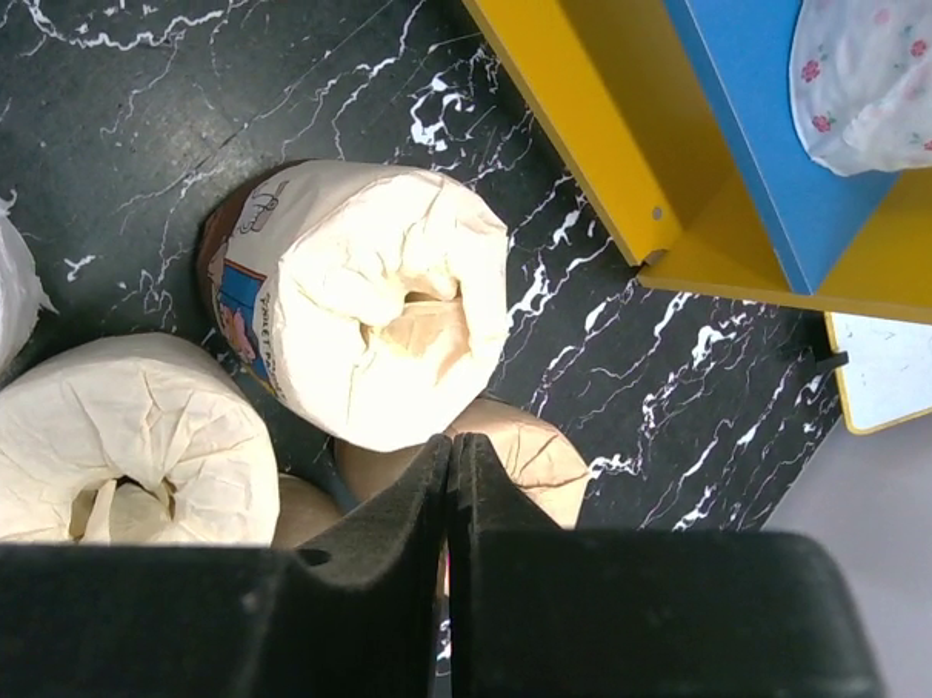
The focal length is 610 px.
Q: In this gripper-camera view, which is farther from the fingertips: the white roll at [17, 292] or the paper towel wrapper at [352, 277]?
A: the white roll
Q: In the picture, would the blue board at [814, 211] be moved right or left to get to the white roll at [17, 292]?
A: left
Q: Does sliding the paper towel wrapper at [352, 277] across to the blue board at [814, 211] bring it closer to the camera or take it farther from the camera?
A: farther
